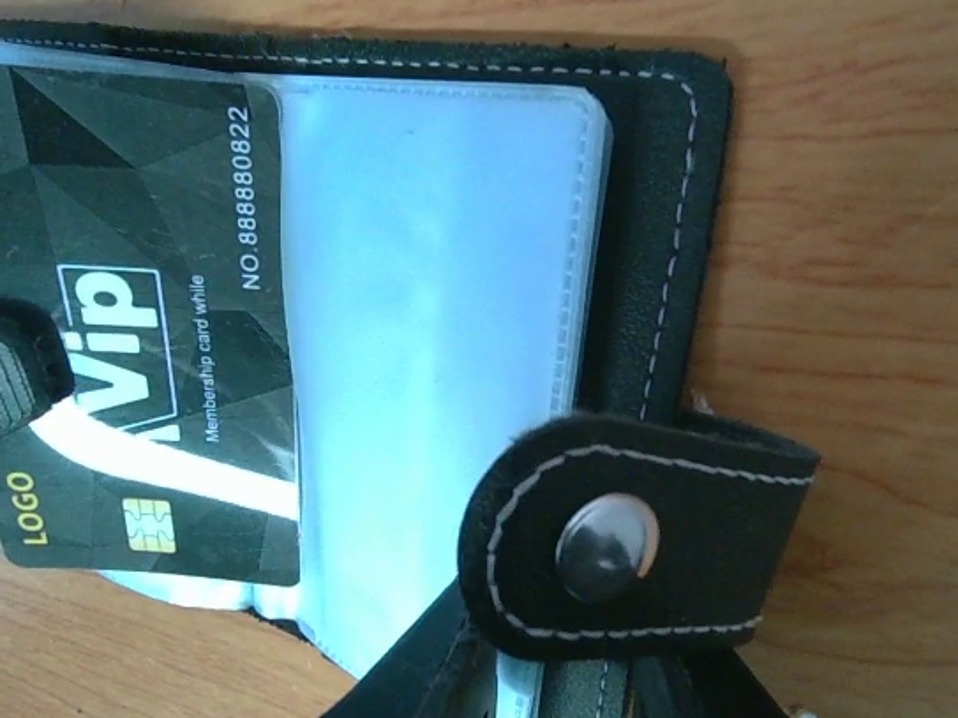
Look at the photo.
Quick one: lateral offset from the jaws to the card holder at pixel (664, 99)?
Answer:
9 mm to the right
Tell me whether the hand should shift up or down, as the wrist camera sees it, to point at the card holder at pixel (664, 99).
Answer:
up
